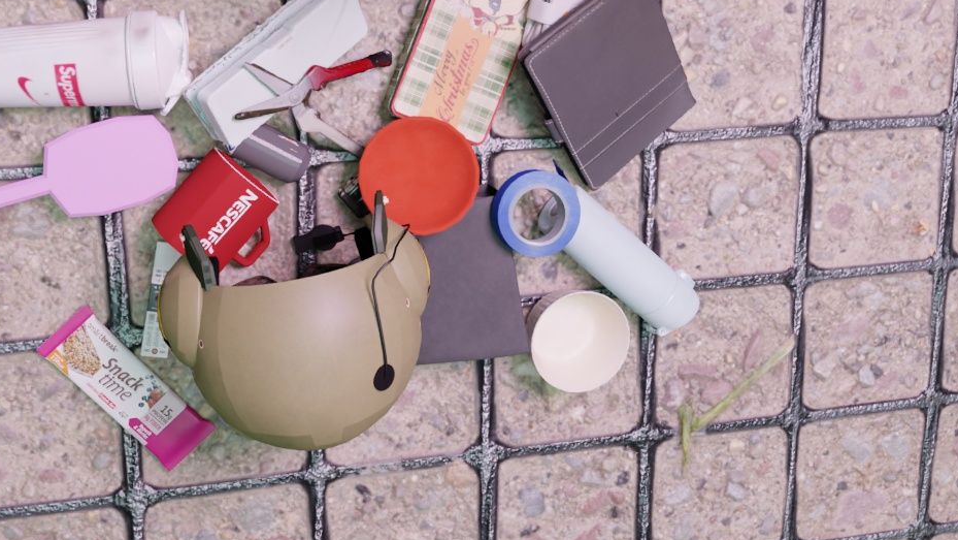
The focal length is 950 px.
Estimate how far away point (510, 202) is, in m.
0.973
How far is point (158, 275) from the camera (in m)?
0.987
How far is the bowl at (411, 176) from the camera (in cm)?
96.9
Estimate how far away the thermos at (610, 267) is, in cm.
106.2
